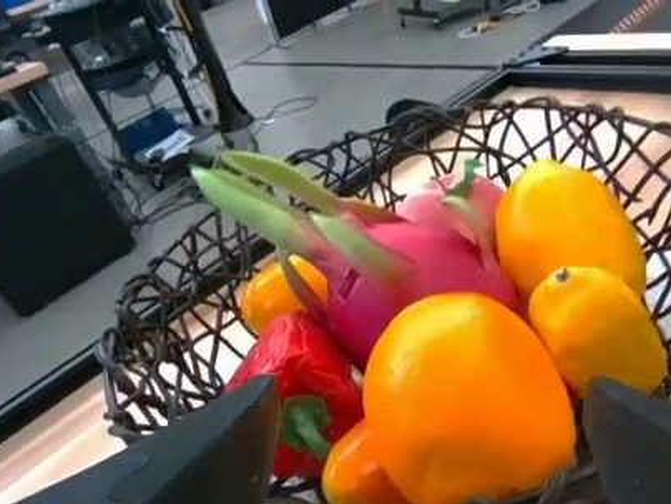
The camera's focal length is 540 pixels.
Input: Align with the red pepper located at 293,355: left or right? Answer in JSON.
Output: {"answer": "left"}
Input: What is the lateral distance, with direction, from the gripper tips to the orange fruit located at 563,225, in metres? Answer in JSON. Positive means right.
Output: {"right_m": 0.082}
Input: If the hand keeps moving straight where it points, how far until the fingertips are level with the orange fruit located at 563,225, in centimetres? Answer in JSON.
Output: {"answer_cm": 17.9}
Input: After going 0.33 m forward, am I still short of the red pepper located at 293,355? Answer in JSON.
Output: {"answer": false}
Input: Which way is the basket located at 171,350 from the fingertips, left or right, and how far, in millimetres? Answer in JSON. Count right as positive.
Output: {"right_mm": -134}
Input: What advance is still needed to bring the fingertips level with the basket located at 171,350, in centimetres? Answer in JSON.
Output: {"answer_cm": 18.6}
